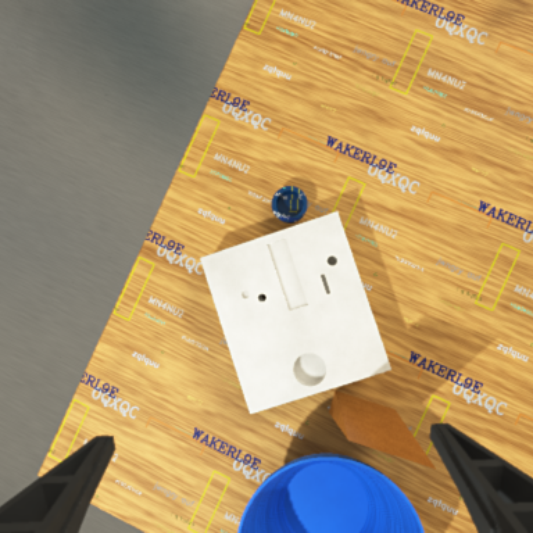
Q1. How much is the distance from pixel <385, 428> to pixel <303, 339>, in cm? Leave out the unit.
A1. 10.7

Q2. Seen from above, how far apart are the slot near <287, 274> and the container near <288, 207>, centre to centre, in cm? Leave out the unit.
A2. 7.4

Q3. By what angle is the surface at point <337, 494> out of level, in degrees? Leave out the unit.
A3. 0

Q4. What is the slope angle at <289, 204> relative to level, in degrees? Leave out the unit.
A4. 1

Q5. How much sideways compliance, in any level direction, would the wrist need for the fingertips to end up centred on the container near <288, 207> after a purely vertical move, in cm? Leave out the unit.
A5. 12.6

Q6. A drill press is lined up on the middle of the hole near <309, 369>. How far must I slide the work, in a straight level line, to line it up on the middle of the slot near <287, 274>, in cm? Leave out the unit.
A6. 9.6

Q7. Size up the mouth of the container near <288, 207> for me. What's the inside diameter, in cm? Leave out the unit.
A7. 2.9

